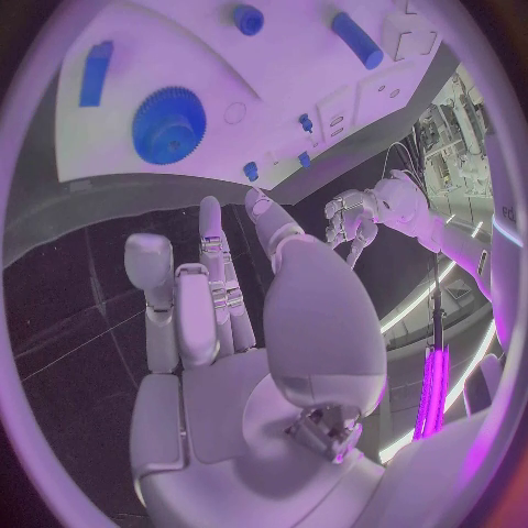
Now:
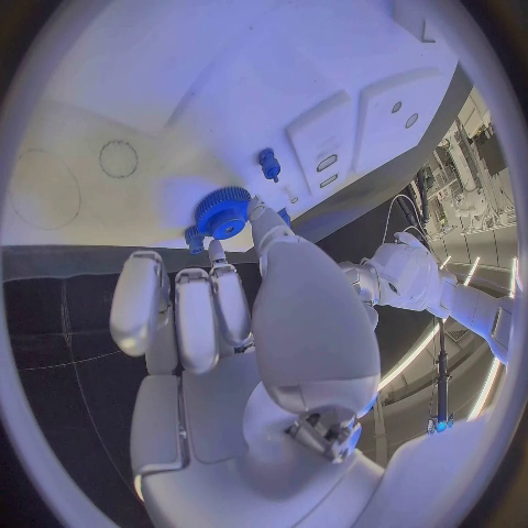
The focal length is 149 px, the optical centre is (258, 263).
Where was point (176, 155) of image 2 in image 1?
[262, 115]
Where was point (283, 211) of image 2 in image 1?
[304, 153]
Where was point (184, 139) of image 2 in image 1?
[269, 107]
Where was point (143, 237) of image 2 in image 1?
[218, 169]
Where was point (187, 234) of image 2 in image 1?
[247, 168]
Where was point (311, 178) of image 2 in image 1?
[326, 131]
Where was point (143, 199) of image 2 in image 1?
[234, 139]
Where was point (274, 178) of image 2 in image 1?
[309, 130]
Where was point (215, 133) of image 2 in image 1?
[283, 106]
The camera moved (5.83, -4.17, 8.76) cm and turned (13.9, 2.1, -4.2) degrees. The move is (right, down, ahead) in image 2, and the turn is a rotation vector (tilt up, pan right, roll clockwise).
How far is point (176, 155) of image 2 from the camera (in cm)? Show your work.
Same point in image 1: (262, 115)
Lens distortion: too large to triangulate
Depth ≈ 7.5 cm
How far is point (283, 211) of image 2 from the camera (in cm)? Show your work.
Same point in image 1: (304, 153)
Lens distortion: too large to triangulate
Depth ≈ 20.6 cm
